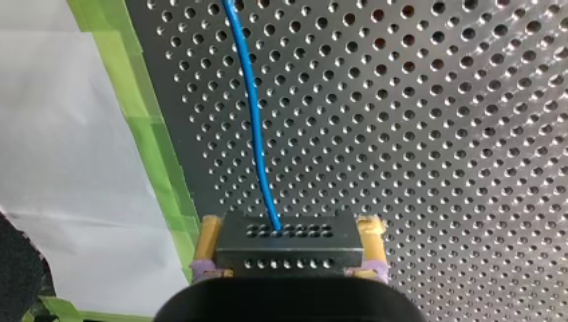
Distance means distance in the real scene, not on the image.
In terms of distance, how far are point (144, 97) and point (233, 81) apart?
0.293 ft

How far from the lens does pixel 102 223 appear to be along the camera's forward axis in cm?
51.1

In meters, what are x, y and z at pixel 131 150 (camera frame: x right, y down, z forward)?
(-0.158, -0.022, 0.416)

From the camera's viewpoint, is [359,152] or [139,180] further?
[139,180]

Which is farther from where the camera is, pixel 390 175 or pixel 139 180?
pixel 139 180

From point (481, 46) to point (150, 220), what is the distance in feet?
1.26

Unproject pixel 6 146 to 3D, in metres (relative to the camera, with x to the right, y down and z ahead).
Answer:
(-0.324, -0.029, 0.469)

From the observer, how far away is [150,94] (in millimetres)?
366

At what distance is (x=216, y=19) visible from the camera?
0.31 metres

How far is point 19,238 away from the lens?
1.962 ft

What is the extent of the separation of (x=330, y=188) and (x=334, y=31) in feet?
0.49

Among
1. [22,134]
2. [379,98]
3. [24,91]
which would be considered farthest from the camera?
[22,134]

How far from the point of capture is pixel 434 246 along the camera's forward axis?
0.41 metres

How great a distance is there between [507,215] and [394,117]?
144 millimetres

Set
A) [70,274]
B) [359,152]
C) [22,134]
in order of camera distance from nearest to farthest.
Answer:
[359,152]
[22,134]
[70,274]

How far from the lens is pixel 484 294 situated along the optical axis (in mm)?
435

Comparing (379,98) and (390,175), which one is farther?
(390,175)

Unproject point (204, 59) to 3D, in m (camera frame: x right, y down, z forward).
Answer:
(-0.068, -0.094, 0.336)

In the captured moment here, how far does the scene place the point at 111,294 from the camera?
60.8 centimetres

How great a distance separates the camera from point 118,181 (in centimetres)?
45.3

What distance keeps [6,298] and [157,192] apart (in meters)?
0.33

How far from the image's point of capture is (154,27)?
12.83 inches

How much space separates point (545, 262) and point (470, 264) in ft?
0.22
